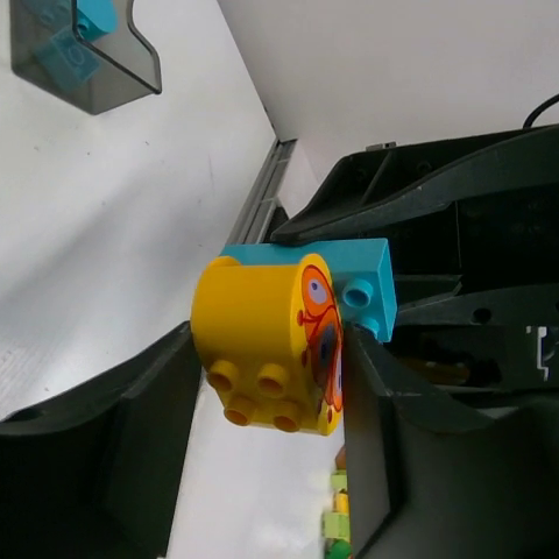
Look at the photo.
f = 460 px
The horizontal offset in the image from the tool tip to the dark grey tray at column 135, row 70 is 10.4 cm to the left.
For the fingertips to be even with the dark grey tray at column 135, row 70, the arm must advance 25.5 cm.
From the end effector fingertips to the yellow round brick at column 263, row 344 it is 2.5 cm.
